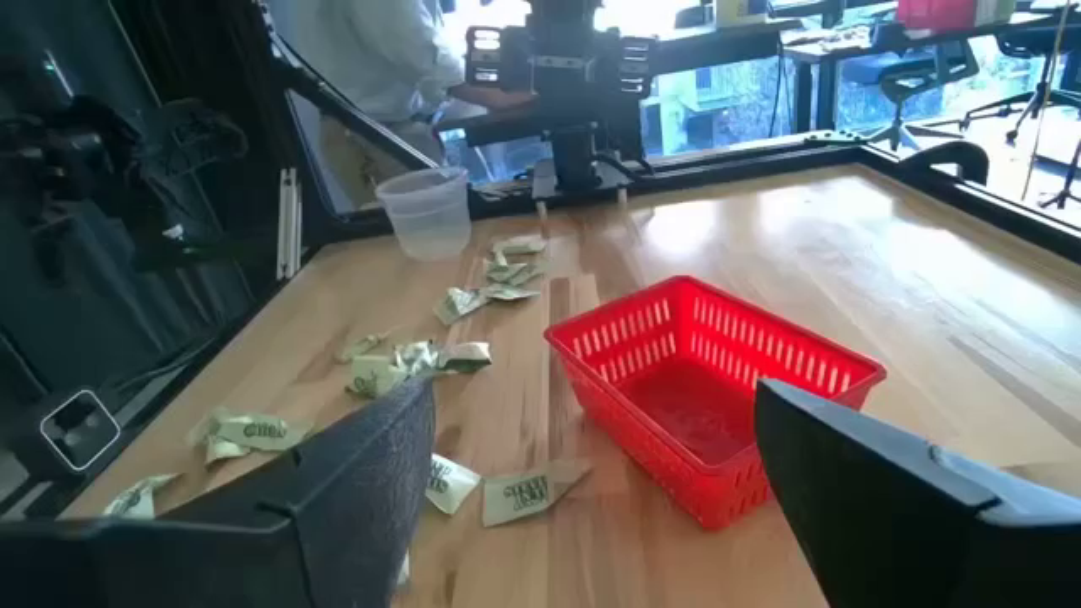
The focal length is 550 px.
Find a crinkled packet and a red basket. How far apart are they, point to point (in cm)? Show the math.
Crinkled packet: pixel (451, 480), depth ~ 31.1 cm
Red basket: pixel (669, 353), depth ~ 38.5 cm
Offset in the image plane ~ 15.5 cm
Depth offset = 38.5 - 31.1 = 7.4 cm
Straight-line distance = sqrt(offset in the image plane**2 + depth offset**2) = sqrt(15.5**2 + 7.4**2) = 17.2 cm
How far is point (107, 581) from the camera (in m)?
0.036
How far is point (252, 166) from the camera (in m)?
0.703
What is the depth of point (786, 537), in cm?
25.1
